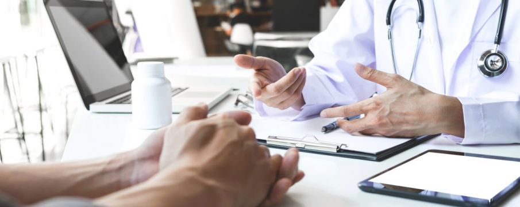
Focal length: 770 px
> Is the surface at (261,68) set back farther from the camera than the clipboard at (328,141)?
yes
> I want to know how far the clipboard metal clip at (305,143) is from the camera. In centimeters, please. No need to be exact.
103 cm
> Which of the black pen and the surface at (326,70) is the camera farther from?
the surface at (326,70)
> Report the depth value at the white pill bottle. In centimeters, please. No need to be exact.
116 cm
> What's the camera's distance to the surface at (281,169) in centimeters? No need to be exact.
84 cm
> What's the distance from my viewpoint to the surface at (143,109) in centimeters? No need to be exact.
117 cm
